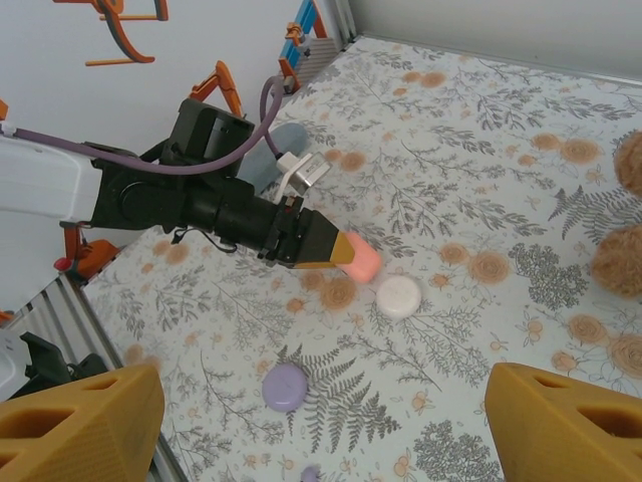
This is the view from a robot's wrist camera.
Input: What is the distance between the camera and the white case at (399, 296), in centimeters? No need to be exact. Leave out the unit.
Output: 43
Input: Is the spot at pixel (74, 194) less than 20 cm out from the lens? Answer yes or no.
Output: No
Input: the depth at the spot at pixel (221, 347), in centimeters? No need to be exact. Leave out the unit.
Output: 49
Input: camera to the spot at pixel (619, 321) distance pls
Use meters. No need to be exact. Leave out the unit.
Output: 0.36
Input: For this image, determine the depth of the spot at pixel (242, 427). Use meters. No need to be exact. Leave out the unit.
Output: 0.42
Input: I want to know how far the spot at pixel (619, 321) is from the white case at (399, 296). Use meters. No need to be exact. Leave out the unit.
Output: 0.20
